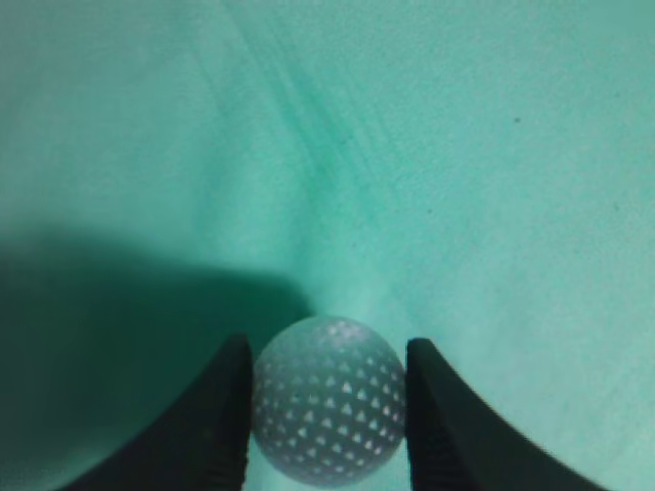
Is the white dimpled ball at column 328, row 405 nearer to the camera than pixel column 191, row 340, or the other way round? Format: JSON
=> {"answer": "white dimpled ball at column 328, row 405"}
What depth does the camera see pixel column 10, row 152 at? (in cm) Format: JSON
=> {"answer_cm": 16.7}
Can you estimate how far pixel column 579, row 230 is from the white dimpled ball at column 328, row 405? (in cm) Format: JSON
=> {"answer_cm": 12.1}
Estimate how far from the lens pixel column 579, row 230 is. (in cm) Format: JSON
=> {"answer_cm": 18.0}
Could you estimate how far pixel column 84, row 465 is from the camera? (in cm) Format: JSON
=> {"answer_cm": 15.3}
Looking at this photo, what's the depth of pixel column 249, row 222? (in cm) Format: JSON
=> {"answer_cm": 16.9}
